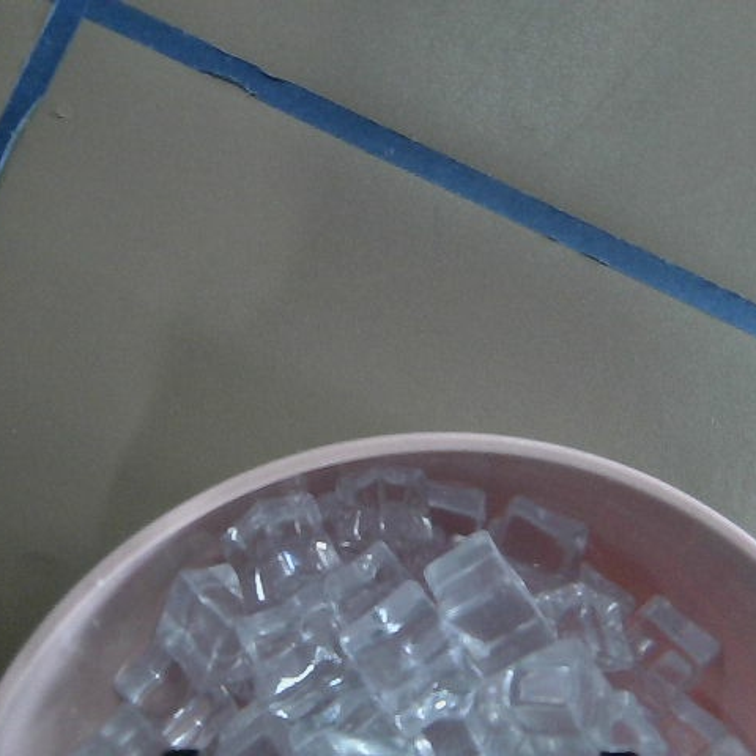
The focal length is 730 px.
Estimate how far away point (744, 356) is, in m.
0.243
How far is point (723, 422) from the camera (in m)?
0.243
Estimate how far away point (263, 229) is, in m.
0.240
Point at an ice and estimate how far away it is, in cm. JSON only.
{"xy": [487, 607], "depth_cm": 17.5}
